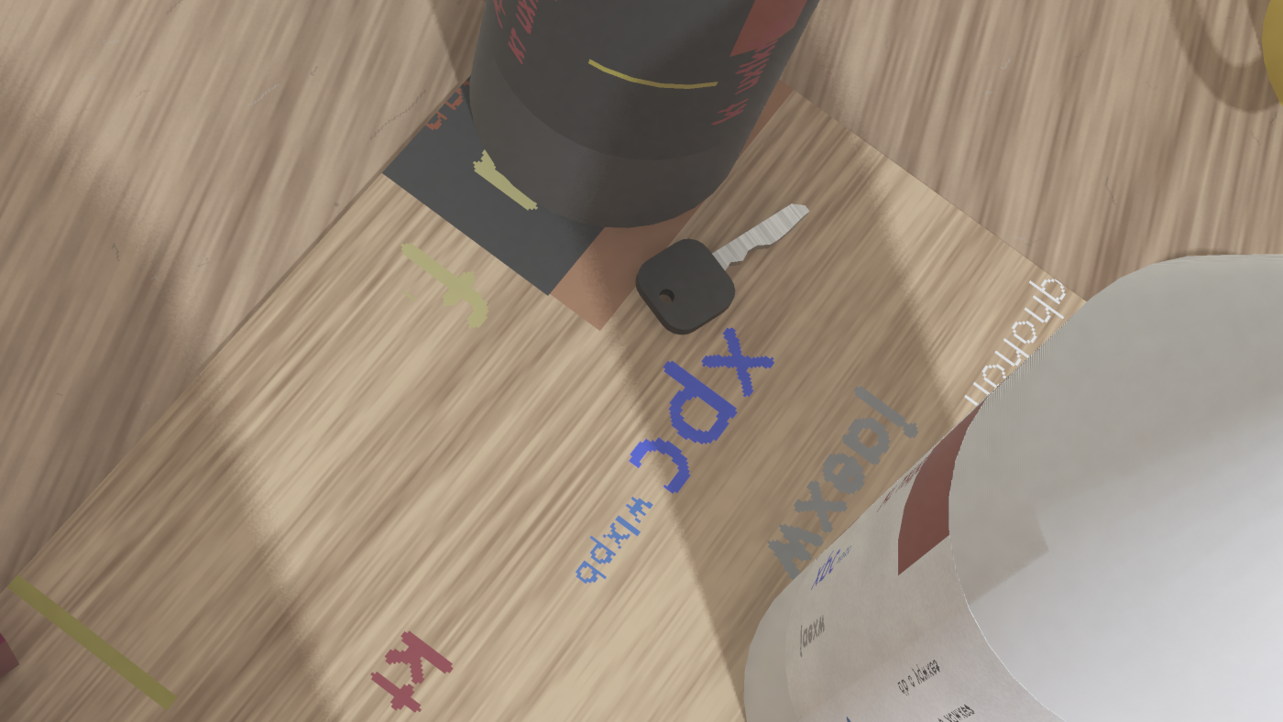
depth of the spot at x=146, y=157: 48.4 centimetres
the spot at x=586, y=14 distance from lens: 41.1 centimetres
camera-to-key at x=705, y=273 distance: 49.5 centimetres
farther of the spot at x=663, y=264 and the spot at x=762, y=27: the spot at x=663, y=264
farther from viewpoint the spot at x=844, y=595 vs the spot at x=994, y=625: the spot at x=844, y=595
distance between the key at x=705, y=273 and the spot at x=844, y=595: 13.4 centimetres
